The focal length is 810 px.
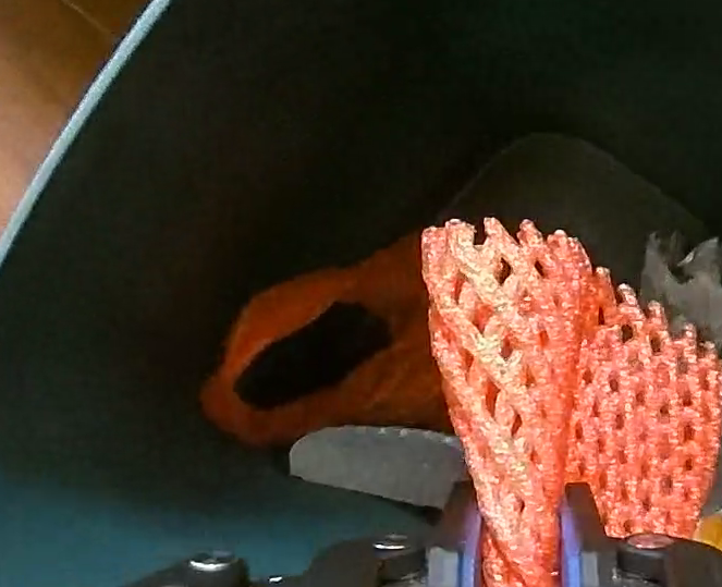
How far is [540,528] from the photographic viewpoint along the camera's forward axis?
0.121 meters

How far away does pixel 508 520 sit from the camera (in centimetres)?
12.3

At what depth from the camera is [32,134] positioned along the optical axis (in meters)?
0.500

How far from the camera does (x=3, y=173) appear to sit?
489mm

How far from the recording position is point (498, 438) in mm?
128

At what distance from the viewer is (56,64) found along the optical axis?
0.521 metres

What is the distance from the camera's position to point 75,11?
1.773ft

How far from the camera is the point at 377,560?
0.316 ft
